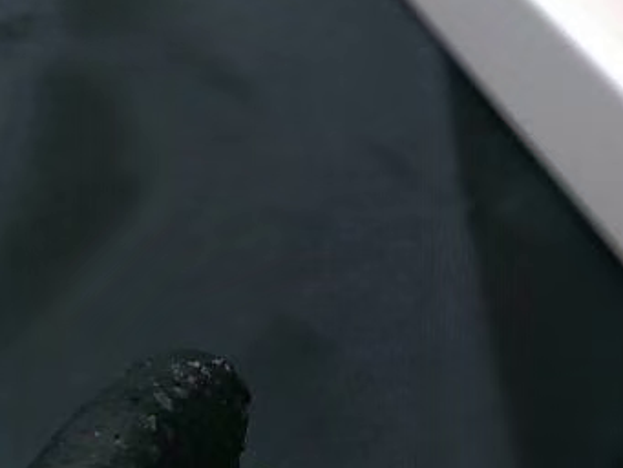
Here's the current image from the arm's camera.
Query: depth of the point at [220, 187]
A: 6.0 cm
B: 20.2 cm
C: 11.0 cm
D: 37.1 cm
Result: B
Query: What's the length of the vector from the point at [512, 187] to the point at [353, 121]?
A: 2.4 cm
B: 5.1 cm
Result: B
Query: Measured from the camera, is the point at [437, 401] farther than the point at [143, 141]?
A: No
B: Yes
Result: A
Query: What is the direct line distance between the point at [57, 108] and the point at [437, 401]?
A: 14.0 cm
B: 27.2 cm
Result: A
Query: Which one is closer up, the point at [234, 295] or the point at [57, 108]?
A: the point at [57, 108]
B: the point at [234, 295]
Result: B
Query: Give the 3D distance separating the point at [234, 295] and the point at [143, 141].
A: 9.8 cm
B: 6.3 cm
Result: B
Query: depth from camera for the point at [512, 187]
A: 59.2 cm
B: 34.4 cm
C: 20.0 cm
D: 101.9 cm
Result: C
